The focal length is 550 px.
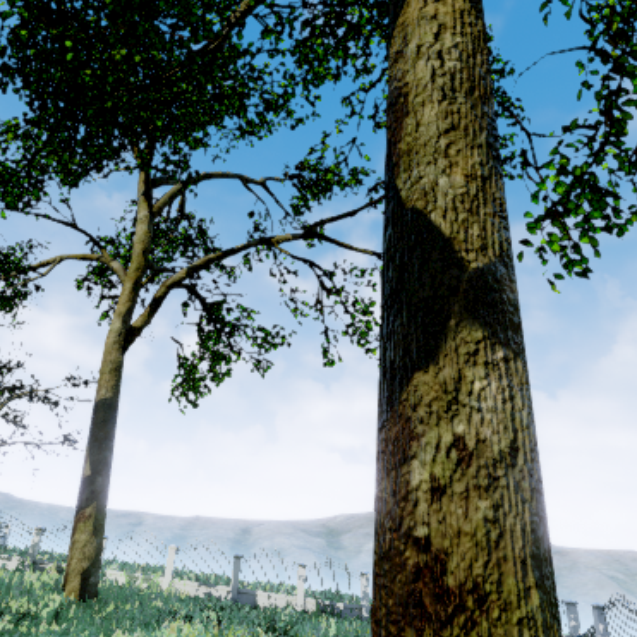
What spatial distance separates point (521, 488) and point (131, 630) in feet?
47.2

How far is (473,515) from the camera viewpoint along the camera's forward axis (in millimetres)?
3016

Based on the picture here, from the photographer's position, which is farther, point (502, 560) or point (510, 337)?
point (510, 337)

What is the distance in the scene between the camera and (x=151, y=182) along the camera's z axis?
27.0m

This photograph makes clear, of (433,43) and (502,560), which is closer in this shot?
(502,560)

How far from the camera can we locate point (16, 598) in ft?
53.2

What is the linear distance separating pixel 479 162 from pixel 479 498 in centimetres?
207

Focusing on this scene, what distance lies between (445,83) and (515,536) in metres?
2.84

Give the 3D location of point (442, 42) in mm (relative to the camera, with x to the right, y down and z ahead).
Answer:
(906, -2060, 3958)

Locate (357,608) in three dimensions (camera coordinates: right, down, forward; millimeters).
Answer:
(1555, 12909, 27604)

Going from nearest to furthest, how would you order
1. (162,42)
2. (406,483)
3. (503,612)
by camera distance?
(503,612) → (406,483) → (162,42)

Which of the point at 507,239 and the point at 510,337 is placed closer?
the point at 510,337

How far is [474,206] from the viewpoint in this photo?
3582mm

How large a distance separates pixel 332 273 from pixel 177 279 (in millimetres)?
7323

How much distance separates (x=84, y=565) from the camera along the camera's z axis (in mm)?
18913

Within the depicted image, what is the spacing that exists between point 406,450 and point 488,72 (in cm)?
277

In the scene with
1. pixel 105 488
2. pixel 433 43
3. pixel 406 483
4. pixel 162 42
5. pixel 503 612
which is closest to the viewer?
pixel 503 612

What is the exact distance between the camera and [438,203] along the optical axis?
3569mm

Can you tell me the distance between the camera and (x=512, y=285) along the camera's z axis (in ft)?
11.7

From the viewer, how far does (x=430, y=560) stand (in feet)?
9.87

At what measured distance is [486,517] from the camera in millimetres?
3024

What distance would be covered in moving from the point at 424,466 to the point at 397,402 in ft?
1.31

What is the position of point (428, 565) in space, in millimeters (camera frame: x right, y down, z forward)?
(516, 1185, 3005)
